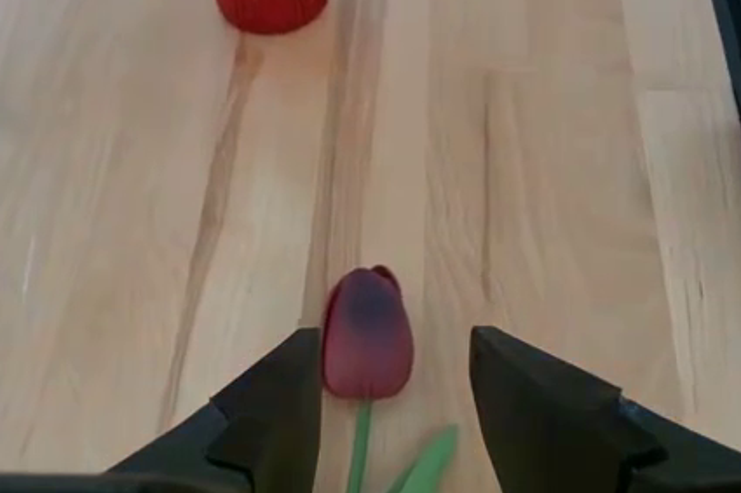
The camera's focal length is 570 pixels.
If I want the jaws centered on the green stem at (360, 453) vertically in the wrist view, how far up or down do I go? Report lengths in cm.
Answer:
7.8 cm down
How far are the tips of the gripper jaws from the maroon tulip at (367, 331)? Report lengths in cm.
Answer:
about 7.8 cm
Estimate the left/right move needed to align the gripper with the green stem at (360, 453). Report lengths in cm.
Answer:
0.3 cm left
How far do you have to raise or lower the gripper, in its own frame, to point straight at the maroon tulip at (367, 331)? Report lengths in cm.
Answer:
3.1 cm down
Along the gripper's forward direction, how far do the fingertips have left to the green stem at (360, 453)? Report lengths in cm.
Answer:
about 7.0 cm
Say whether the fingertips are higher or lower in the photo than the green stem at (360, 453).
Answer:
higher
